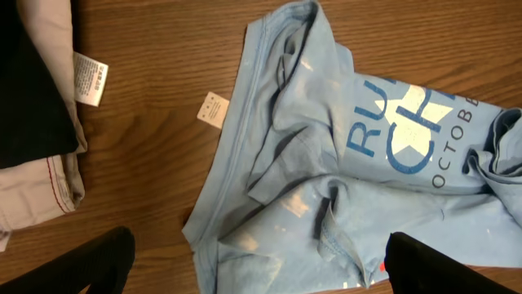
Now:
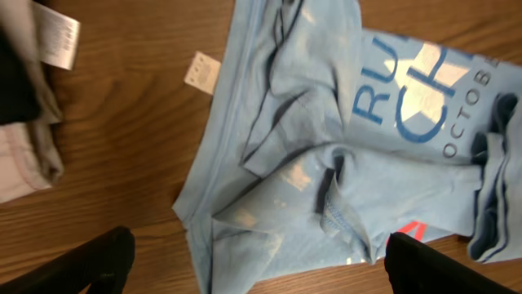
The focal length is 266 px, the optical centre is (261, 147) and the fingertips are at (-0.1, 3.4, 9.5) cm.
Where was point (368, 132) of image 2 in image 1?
[361, 164]
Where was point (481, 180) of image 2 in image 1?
[470, 208]
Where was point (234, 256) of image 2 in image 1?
[237, 278]
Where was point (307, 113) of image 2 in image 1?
[305, 147]
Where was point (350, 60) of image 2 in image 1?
[343, 101]
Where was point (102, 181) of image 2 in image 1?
[119, 205]
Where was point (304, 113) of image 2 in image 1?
[302, 148]
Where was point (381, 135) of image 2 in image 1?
[373, 166]
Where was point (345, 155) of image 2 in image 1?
[338, 185]
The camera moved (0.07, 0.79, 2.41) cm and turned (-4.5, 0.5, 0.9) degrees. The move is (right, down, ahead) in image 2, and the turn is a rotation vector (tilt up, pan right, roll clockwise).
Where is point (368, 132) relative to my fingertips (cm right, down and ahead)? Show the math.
In image 1: (361, 164)
Lens distortion: small, but the shift is too small to rely on once the turn is undone
Depth by eye ≈ 24.0 cm
Right of the camera = (x - centre x) * depth / focal length = (368 - 261) * 24.0 / 266 = 9.7 cm
Down from the camera = (y - centre y) * depth / focal length = (132 - 147) * 24.0 / 266 = -1.4 cm
From the fingertips = (right, down, depth) - fingertips = (9.7, -1.4, 24.0) - (-0.1, 3.4, 9.5) = (9.8, -4.8, 14.5) cm
If I closed now, would that point be between the fingertips? no
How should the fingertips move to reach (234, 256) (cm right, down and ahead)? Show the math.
In image 1: (237, 278)
Lens distortion: small
With the camera's turn undone = (237, 278) rotated by (4.5, -0.5, -0.9) degrees = (237, 253)
Parallax in x = 237 - 234 = 3 px, too small to triangulate
Depth by eye ≈ 22.4 cm
Right of the camera = (x - centre x) * depth / focal length = (234 - 261) * 22.4 / 266 = -2.3 cm
Down from the camera = (y - centre y) * depth / focal length = (256 - 147) * 22.4 / 266 = 9.2 cm
From the fingertips = (right, down, depth) - fingertips = (-2.3, 9.2, 22.4) - (-0.1, 3.4, 9.5) = (-2.2, 5.8, 12.9) cm
If I closed now, would that point be between the fingertips? no
